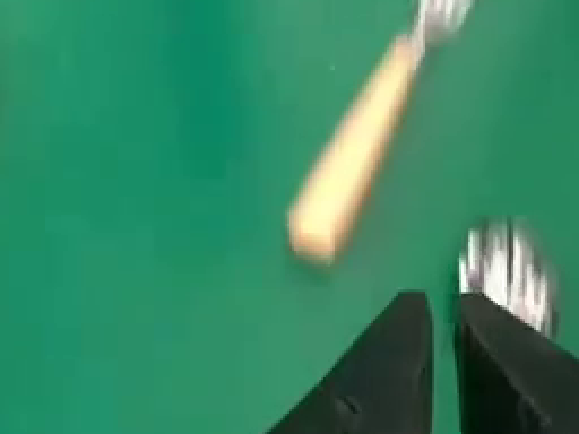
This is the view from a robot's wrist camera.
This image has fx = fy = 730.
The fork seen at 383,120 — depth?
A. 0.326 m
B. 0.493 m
A. 0.326 m
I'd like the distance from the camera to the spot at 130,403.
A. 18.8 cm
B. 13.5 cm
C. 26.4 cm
C. 26.4 cm
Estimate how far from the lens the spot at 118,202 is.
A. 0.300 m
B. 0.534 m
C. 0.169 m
A. 0.300 m
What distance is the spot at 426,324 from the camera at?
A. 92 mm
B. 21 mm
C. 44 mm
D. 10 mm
A. 92 mm
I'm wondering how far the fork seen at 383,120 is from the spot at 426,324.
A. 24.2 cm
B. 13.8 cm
A. 24.2 cm
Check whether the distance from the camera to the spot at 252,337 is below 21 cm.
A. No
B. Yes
A. No
